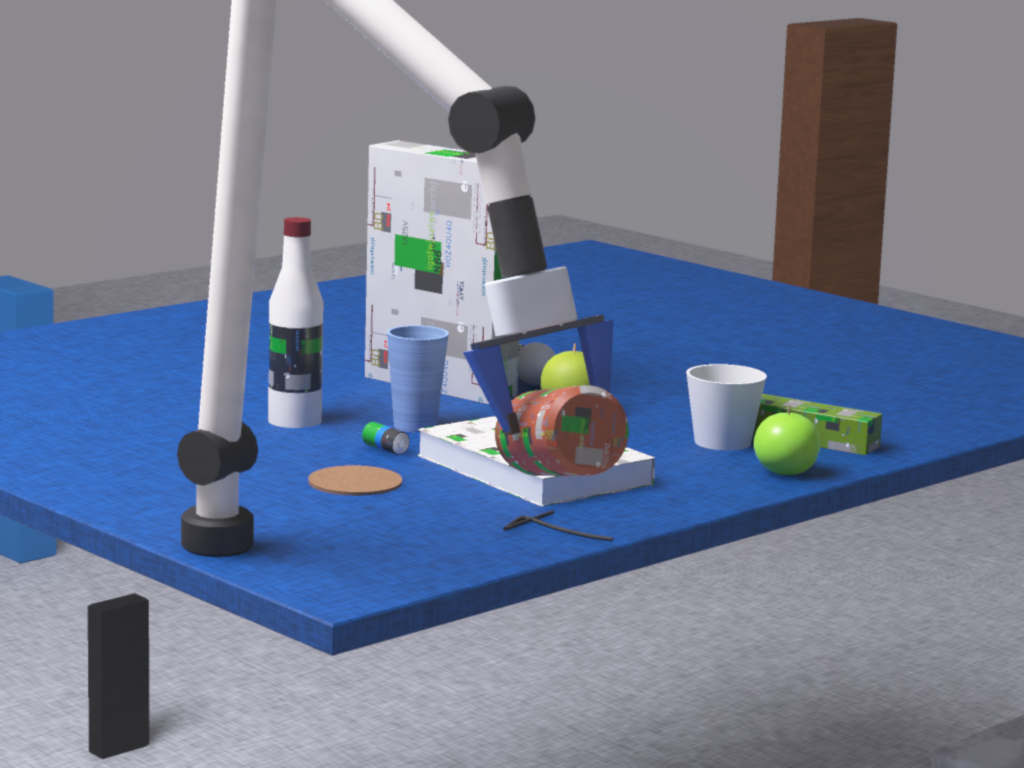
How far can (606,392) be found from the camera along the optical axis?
7.072 feet

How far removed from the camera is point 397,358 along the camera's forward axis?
9.365 ft

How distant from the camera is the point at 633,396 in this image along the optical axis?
3.063 metres

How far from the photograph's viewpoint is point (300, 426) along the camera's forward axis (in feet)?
9.444

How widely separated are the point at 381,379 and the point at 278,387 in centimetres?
24.6

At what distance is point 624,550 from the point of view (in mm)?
2503

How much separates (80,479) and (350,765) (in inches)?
67.58

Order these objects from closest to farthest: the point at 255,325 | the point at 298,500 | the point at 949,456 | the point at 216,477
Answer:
the point at 216,477 → the point at 298,500 → the point at 949,456 → the point at 255,325

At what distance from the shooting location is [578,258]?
3855 millimetres

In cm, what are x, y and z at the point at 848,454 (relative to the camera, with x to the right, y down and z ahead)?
(37.2, 7.8, 284.5)

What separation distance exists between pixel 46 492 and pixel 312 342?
1.275 feet

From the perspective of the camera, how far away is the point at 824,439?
9.394 ft

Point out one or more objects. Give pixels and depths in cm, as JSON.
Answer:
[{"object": "coaster", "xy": [355, 480], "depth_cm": 267.1}, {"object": "bottle", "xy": [296, 334], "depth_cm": 285.1}]

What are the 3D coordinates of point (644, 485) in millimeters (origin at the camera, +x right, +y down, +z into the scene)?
(139, 107, 2698)

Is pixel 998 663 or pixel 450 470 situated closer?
pixel 450 470

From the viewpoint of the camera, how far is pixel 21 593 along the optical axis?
16.600 ft

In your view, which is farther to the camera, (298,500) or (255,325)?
(255,325)

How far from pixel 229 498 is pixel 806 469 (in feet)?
2.181
